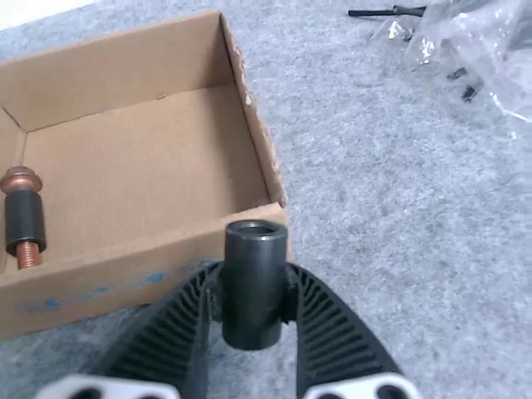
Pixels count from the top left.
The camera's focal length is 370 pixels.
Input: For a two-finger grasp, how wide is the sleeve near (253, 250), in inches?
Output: 0.8 inches
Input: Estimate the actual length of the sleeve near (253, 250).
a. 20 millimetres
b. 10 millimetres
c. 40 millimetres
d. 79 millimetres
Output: c. 40 millimetres
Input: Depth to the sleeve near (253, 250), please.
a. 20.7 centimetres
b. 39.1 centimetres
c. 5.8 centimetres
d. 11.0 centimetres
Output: d. 11.0 centimetres
